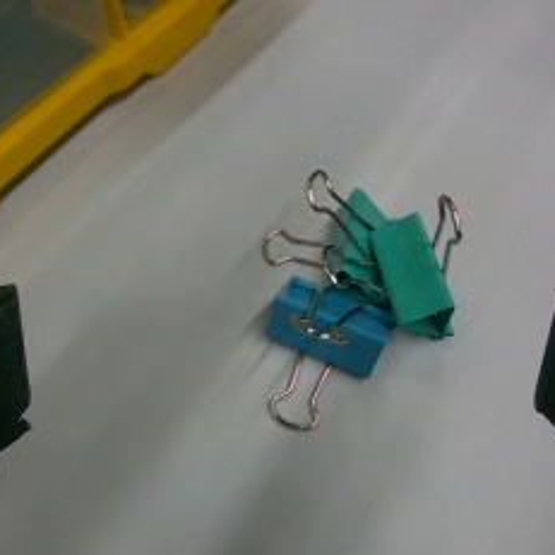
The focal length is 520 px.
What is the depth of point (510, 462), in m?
0.18
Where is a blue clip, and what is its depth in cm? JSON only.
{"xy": [327, 325], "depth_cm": 18.9}
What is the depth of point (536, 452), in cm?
18.3
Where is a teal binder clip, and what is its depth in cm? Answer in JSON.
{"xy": [412, 270], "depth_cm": 19.0}
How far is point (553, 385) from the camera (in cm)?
8.5
